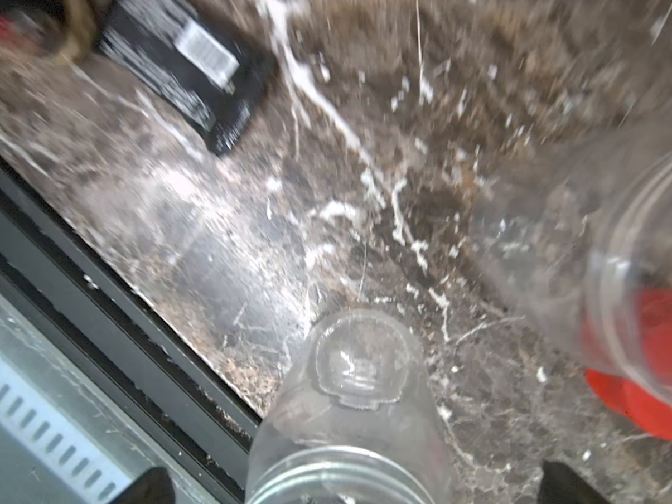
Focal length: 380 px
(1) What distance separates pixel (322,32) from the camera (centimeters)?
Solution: 19.6 cm
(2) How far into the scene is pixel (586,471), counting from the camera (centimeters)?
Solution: 21.4 cm
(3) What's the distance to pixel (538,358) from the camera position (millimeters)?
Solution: 207 mm
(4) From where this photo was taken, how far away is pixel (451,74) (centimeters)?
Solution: 19.2 cm
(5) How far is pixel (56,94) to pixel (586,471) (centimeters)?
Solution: 36.7 cm
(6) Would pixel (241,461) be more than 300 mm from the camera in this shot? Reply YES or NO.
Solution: NO
